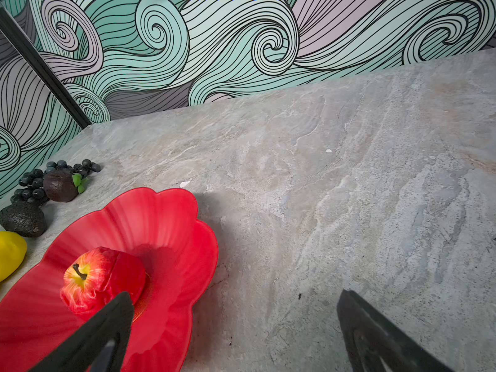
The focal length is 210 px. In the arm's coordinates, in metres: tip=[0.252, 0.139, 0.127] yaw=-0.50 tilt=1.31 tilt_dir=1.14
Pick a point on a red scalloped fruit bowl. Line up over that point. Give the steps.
Red scalloped fruit bowl: pixel (154, 225)
Spot straight below the gripper: (271, 361)
Offset right in the picture ≈ -0.142 m
Offset up in the picture ≈ 0.147 m
Picture right, in the arm's axes = (cos(yaw), sin(yaw)) = (cos(-0.50), sin(-0.50)) = (0.878, -0.479)
Picture up, in the arm's axes = (-sin(yaw), cos(yaw)) = (0.479, 0.878)
Move = offset right × picture right + offset up × picture up = -0.142 × (0.878, -0.479) + 0.147 × (0.479, 0.878) = (-0.054, 0.197) m
New position = tip + move = (0.252, 0.139) + (-0.054, 0.197) = (0.198, 0.336) m
Distance to move = √((-0.054)² + 0.197²) = 0.204 m
Lined up to begin with (within 0.02 m)? 0.204 ≥ 0.02, so no
